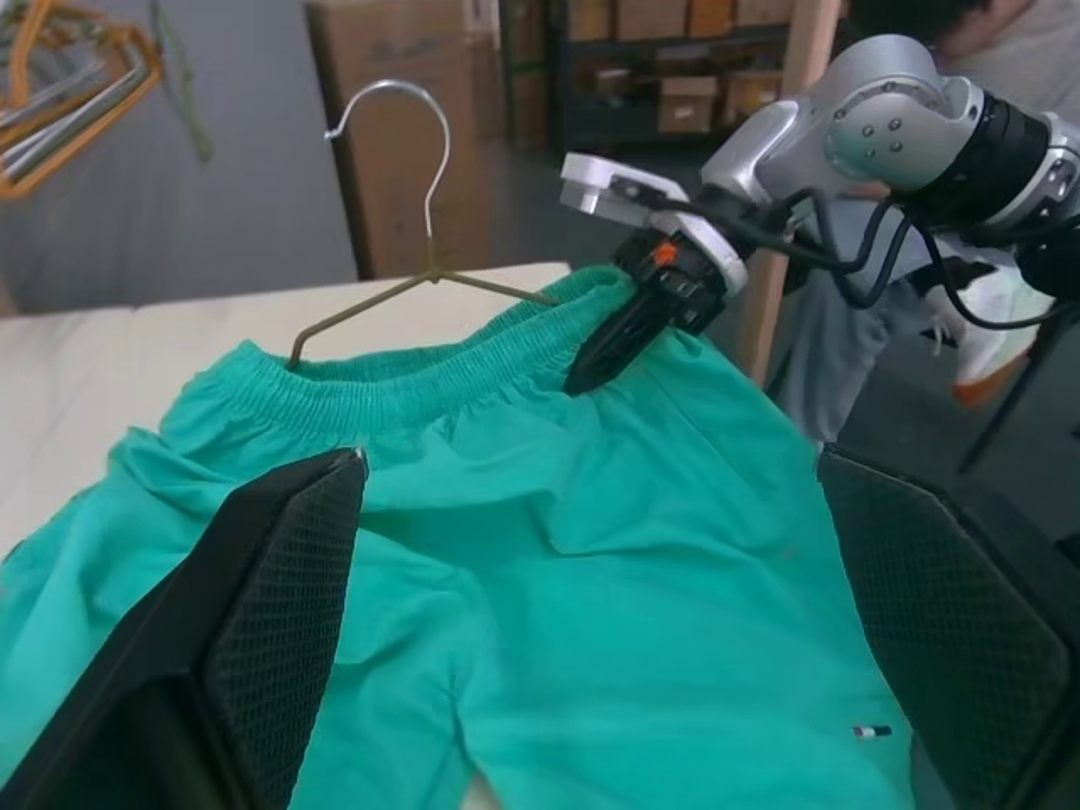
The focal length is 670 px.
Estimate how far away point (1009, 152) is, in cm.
30.2
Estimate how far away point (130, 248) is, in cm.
82.3
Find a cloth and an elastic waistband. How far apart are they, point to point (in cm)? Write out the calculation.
Cloth: pixel (601, 608), depth ≈ 28.8 cm
Elastic waistband: pixel (368, 395), depth ≈ 31.3 cm
Difference in the image plane ≈ 14.1 cm
Depth difference = 31.3 - 28.8 = 2.5 cm
Straight-line distance = √(difference in the image plane² + depth difference²) = √(14.1² + 2.5²) = 14.3 cm
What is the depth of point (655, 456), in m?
0.340
